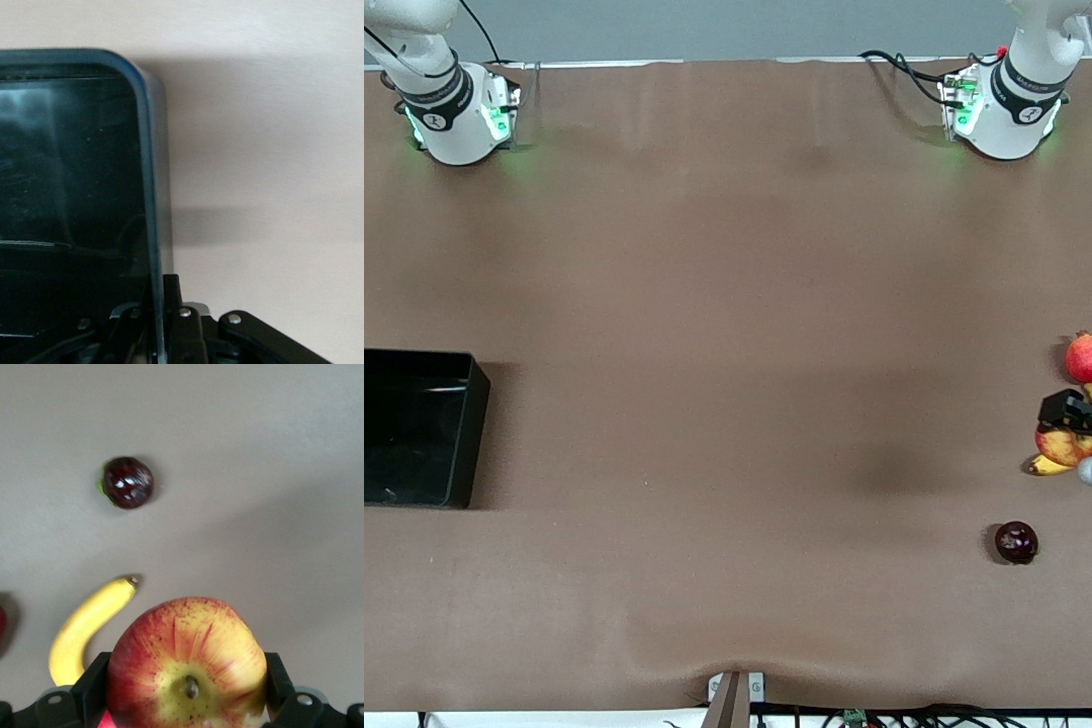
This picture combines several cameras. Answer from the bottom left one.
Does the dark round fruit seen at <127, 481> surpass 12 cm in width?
no
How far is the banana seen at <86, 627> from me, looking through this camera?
approx. 38.9 cm
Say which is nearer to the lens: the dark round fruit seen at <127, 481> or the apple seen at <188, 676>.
the apple
